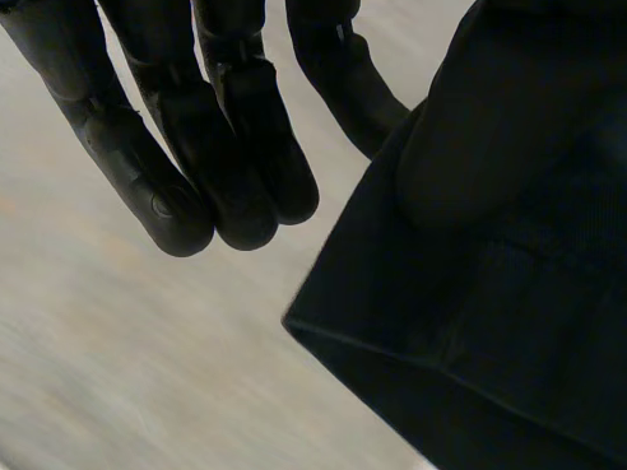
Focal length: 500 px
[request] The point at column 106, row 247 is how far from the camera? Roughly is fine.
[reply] 22 inches
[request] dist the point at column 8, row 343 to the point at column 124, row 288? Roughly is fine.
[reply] 6 inches
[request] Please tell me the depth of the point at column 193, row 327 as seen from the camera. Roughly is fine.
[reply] 22 inches
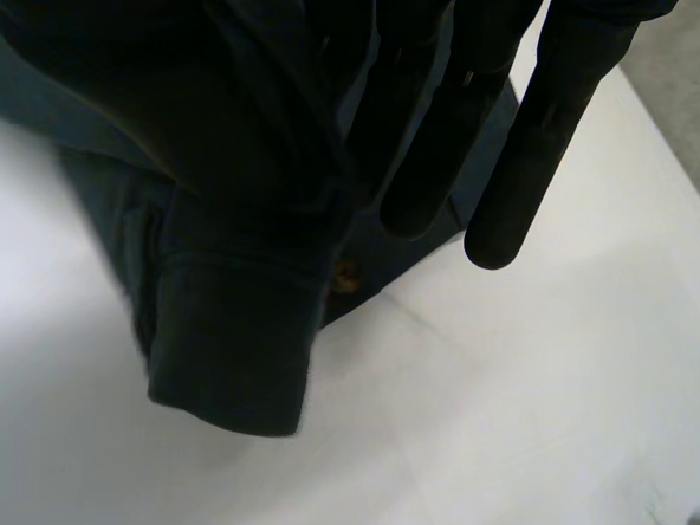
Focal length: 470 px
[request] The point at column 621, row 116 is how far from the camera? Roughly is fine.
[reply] 21 inches
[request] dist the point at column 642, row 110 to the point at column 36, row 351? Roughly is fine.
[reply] 26 inches
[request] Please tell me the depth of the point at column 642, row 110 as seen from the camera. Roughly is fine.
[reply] 23 inches
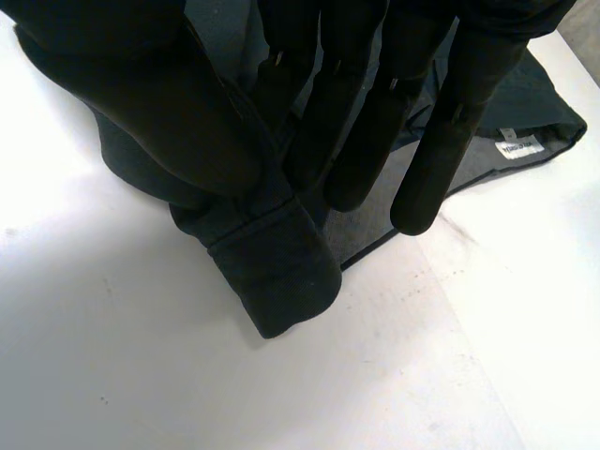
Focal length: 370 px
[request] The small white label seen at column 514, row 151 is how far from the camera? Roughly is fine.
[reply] 12 inches
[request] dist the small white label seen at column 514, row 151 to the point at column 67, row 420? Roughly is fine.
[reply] 13 inches
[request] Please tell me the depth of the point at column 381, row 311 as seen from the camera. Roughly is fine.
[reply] 7 inches
